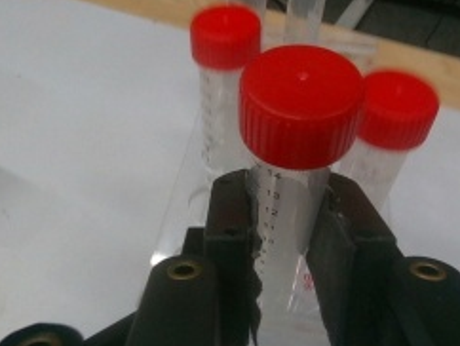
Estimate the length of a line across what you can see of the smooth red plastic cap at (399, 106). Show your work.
Real span ≈ 1.9 cm
Opposite edges: (394, 148), (404, 73)
Apparent span = √((404 - 394)² + (148 - 73)²) = 76 px
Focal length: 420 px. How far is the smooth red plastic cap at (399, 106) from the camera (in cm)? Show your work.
Depth = focal length × real span / apparent span = 420 × 1.9 / 76 = 10.5 cm
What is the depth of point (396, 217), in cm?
23.5
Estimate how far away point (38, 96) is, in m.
0.29
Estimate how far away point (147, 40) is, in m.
0.33
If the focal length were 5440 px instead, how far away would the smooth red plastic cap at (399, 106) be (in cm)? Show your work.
Depth = focal length × real span / apparent span = 5440 × 1.9 / 76 = 136.0 cm
